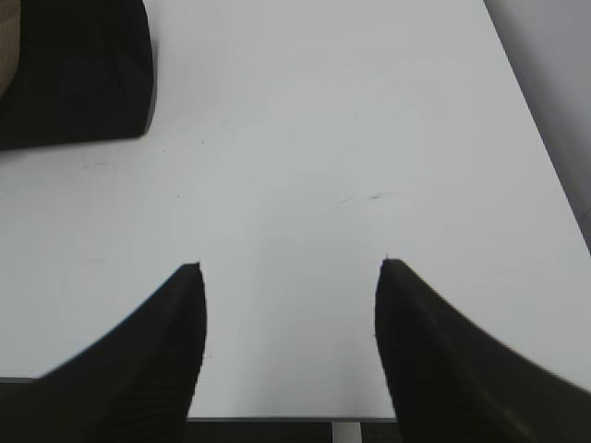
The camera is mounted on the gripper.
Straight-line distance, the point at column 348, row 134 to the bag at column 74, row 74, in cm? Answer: around 24.4 cm
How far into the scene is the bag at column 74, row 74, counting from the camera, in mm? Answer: around 372 mm
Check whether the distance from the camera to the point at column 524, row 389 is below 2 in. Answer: nope
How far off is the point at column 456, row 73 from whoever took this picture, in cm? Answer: around 49.0 cm
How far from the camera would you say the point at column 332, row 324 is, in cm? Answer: around 34.1 cm
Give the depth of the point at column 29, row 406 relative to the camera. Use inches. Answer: around 2.5 in
